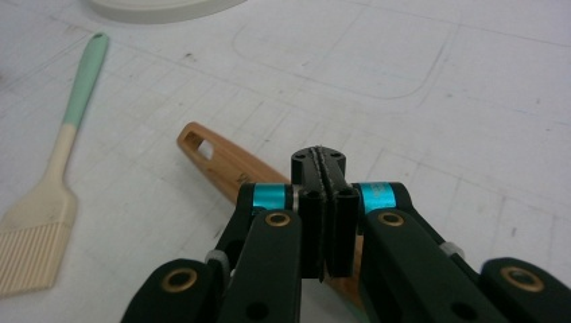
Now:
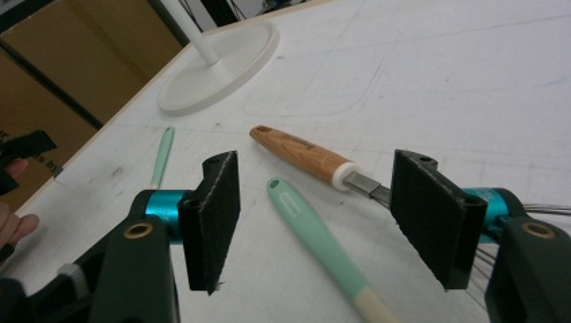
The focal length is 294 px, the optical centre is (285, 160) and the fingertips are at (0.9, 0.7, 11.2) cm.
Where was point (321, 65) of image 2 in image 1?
[354, 20]
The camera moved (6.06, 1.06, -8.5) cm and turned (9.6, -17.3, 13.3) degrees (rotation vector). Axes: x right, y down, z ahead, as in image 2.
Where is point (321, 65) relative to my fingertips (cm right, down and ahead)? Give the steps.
Match in image 1: (354, 20)
Lens distortion: small
Corrected for the turn = (354, 20) rotated by (-9.6, 17.3, -13.3) degrees = (417, 43)
Parallax in x = 417 - 321 = 96 px
Pixels from centre = 417 - 285 = 132 px
Depth = (focal length * move right - pixels from centre * move ahead) / parallax = (294 * 6.06 - 132 * (-8.5)) / 96 = (1781.64 - (-1122)) / 96 = 2903.64 / 96 = 30.2 cm
Right of the camera ≈ 3.6 cm
Down from the camera ≈ -9.9 cm
Offset = (right, down, depth) - fingertips = (3.6, -9.9, 30.2) - (0.9, 0.7, 11.2) = (2.7, -10.6, 19.0) cm
Would the fingertips close on that exact spot? no
